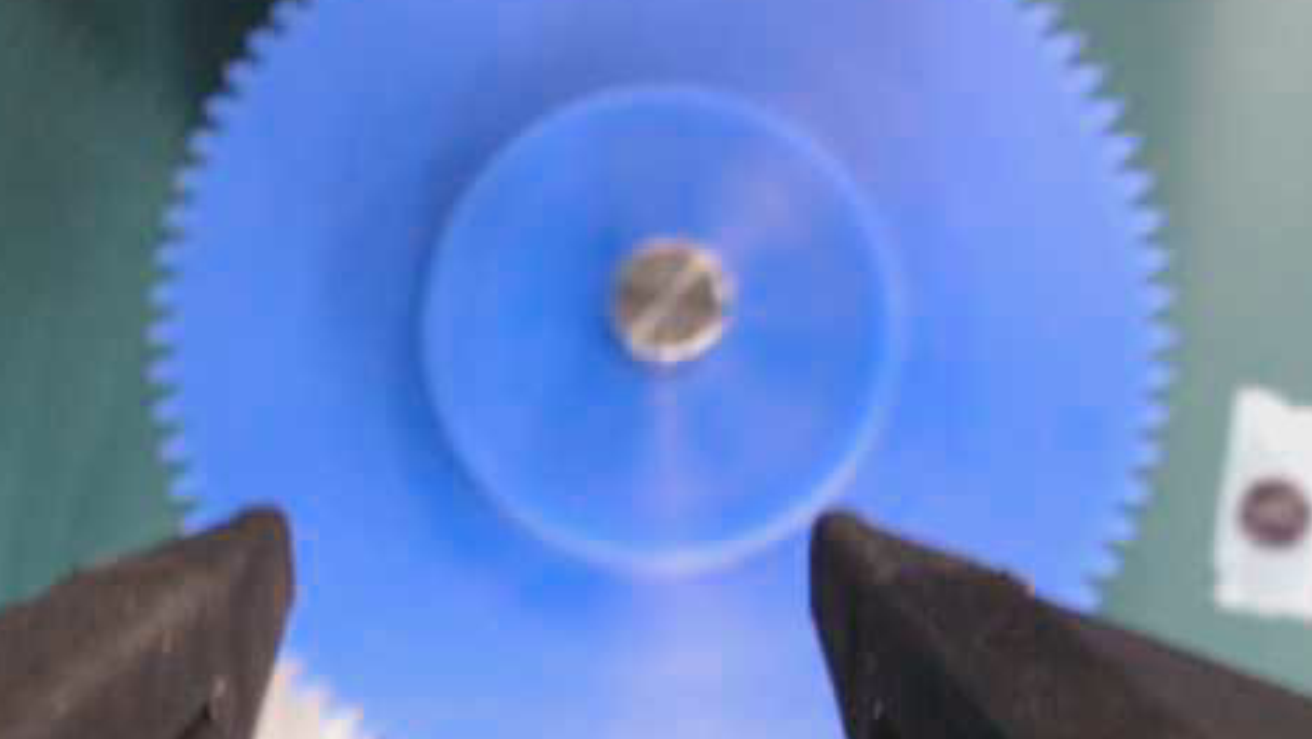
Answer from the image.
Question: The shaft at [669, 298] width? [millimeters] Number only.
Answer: 13

